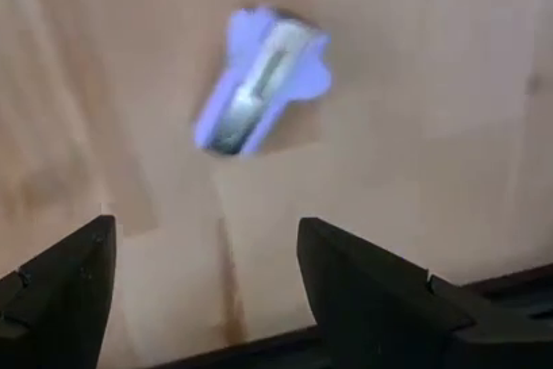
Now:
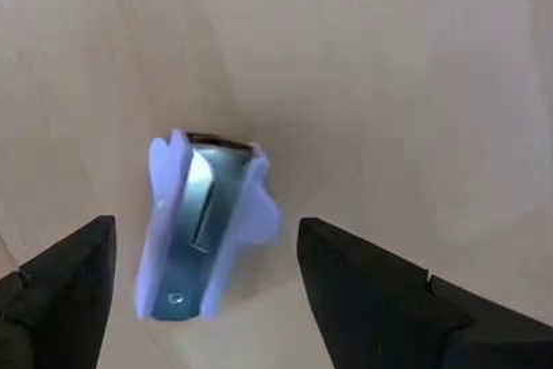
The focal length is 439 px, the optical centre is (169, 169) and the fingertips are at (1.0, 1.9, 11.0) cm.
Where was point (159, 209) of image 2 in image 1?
[231, 65]
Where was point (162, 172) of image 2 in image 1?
[241, 36]
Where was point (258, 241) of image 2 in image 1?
[307, 99]
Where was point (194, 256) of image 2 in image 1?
[250, 106]
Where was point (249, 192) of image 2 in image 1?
[307, 61]
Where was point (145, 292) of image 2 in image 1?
[204, 129]
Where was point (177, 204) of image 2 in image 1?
[249, 62]
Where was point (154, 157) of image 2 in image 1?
[236, 25]
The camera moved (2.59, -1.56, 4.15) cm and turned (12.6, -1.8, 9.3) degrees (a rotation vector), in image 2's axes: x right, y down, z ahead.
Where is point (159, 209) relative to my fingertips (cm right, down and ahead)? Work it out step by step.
In image 1: (231, 65)
Lens distortion: small
With the camera's turn undone = (231, 65) rotated by (-12.6, 1.8, -9.3) degrees = (234, 153)
Parallax in x = 234 − 159 = 75 px
Pixels from centre = 234 − 169 = 65 px
Depth = (focal length × move right − pixels from centre × move ahead) / parallax = (439 × 2.59 − 65 × 4.15) / 75 = (1137.01 − 269.75) / 75 = 867.26 / 75 = 11.6 cm
Right of the camera = (x − centre x) × depth / focal length = (159 − 169) × 11.6 / 439 = -0.3 cm
Down from the camera = (y − centre y) × depth / focal length = (209 − 169) × 11.6 / 439 = 1.1 cm
Offset = (right, down, depth) − fingertips = (-0.3, 1.1, 11.6) − (1.0, 1.9, 11.0) = (-1.3, -0.8, 0.6) cm
Is that point where the fingertips would close? maybe
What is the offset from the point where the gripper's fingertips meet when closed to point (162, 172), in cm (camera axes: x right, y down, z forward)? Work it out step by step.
In image 1: (241, 36)
Lens distortion: small
With the camera's turn undone = (241, 36) rotated by (-12.6, 1.8, -9.3) degrees = (238, 125)
Parallax in x = 238 − 162 = 76 px
Pixels from centre = 238 − 169 = 69 px
Depth = (focal length × move right − pixels from centre × move ahead) / parallax = (439 × 2.59 − 69 × 4.15) / 76 = (1137.01 − 286.35) / 76 = 850.66 / 76 = 11.2 cm
Right of the camera = (x − centre x) × depth / focal length = (162 − 169) × 11.2 / 439 = -0.2 cm
Down from the camera = (y − centre y) × depth / focal length = (172 − 169) × 11.2 / 439 = 0.1 cm
Offset = (right, down, depth) − fingertips = (-0.2, 0.1, 11.2) − (1.0, 1.9, 11.0) = (-1.2, -1.8, 0.2) cm
Is that point where the fingertips would close? maybe
